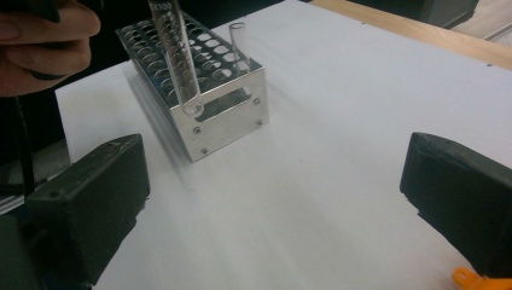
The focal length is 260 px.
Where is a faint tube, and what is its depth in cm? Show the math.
Position in the image: (237, 27)
Endpoints: (237, 23), (243, 72)
Size in pixels = √((243 − 237)² + (72 − 23)²) = 49 px
Actual size ≈ 4.5 cm
Distance = focal length × actual size / size in pixels = 260 × 4.5 / 49 = 23.9 cm
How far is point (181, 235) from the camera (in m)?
0.228
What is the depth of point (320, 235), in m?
0.213
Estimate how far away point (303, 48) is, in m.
0.420
